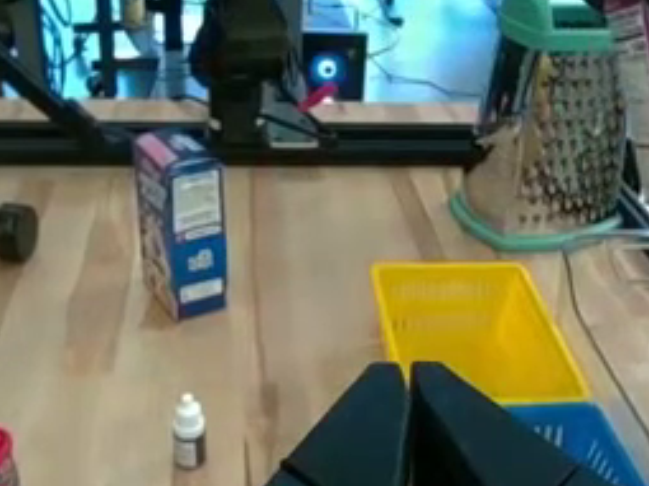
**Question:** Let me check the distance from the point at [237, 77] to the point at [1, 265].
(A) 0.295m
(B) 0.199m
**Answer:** A

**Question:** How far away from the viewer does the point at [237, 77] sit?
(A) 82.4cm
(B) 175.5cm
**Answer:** A

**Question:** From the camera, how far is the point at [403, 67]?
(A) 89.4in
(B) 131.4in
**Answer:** B

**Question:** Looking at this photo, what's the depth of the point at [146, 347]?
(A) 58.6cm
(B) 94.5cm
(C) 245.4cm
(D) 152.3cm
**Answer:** A

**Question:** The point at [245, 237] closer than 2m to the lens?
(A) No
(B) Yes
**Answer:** B

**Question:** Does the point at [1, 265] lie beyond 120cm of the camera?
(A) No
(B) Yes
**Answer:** A

